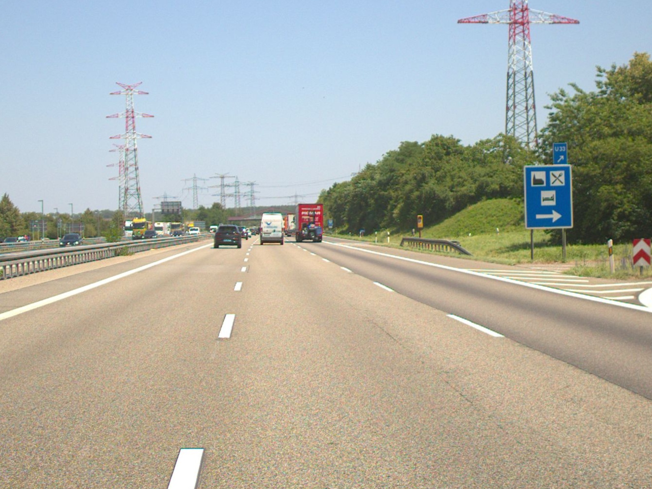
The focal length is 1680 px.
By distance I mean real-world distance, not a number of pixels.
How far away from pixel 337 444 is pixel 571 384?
5.10 meters

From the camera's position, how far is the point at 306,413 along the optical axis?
13.5m

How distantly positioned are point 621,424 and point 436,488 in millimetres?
3596

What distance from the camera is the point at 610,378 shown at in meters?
16.7

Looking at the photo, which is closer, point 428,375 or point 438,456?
point 438,456

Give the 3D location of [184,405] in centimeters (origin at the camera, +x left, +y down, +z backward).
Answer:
(119, 134, -1409)

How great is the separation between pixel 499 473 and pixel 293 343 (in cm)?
1107

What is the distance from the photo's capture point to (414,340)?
2189cm

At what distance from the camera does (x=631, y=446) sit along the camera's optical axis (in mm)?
11667

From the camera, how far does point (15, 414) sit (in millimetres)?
13286

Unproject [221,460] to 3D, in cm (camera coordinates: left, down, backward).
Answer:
(67, 137, -1073)

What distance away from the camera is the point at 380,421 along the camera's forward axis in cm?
1305

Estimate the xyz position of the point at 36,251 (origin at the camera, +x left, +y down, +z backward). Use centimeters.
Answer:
(904, 23, -5229)

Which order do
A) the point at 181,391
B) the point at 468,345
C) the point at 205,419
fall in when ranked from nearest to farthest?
the point at 205,419 → the point at 181,391 → the point at 468,345

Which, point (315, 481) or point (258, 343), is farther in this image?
point (258, 343)

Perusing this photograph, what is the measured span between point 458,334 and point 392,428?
1065cm

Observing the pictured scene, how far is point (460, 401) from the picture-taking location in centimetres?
1459

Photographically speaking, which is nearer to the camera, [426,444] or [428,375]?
[426,444]

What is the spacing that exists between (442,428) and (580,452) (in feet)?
5.03

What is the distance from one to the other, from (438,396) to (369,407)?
3.42ft

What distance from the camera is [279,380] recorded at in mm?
16401

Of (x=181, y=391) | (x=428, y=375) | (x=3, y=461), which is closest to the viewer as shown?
(x=3, y=461)

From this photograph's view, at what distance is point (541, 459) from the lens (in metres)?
11.0
